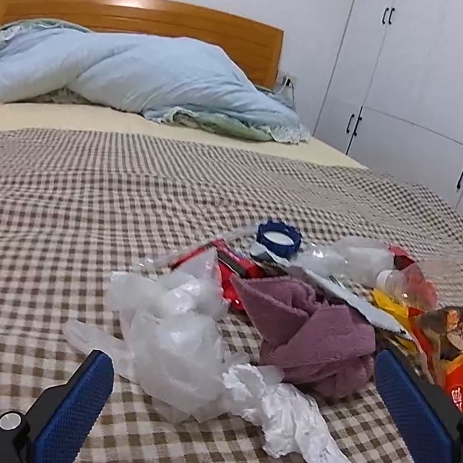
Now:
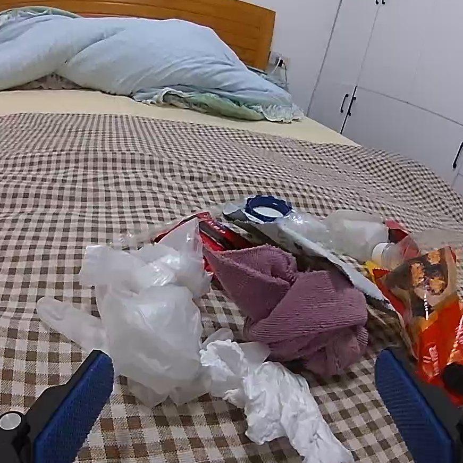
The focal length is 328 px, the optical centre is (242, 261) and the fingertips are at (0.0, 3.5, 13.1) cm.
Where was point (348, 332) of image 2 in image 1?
[358, 361]
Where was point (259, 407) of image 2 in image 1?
[276, 425]
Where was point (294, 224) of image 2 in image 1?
[315, 259]
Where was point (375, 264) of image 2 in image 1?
[380, 291]
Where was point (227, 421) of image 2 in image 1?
[244, 437]
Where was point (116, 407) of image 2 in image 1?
[142, 425]
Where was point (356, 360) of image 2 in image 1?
[363, 384]
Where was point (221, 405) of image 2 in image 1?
[239, 423]
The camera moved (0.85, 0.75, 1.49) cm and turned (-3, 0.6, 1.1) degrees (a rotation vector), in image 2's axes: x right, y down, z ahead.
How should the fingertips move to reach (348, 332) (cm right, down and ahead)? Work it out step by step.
Match in image 1: (358, 361)
Lens distortion: too large to triangulate
Depth by eye ≈ 17.3 cm
Right of the camera ≈ 6.0 cm
Down from the camera ≈ 4.0 cm
Offset = (right, down, depth) - fingertips = (6.0, 4.0, 17.3) - (0.0, 3.5, 13.1) = (6.0, 0.5, 4.2) cm
Would closing now pinch that exact spot? no
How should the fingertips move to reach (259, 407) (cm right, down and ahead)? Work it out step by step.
Match in image 1: (276, 425)
Lens distortion: too large to triangulate
Depth by eye ≈ 12.8 cm
Right of the camera ≈ 0.8 cm
Down from the camera ≈ 6.1 cm
Offset = (right, down, depth) - fingertips = (0.8, 6.1, 12.8) - (0.0, 3.5, 13.1) = (0.8, 2.6, -0.3) cm
Would closing now pinch that exact spot? no
